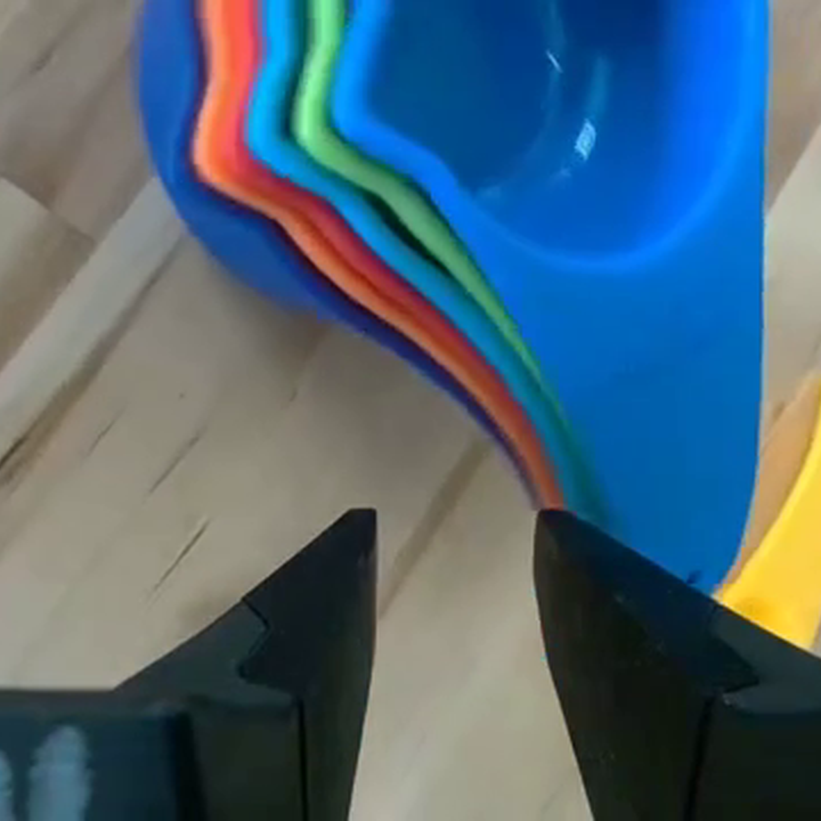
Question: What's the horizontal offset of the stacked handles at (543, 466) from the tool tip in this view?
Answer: 1.0cm right

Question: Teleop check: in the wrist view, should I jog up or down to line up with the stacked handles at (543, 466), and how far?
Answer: 1.3cm up

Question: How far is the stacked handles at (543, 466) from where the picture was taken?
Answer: 10.5cm

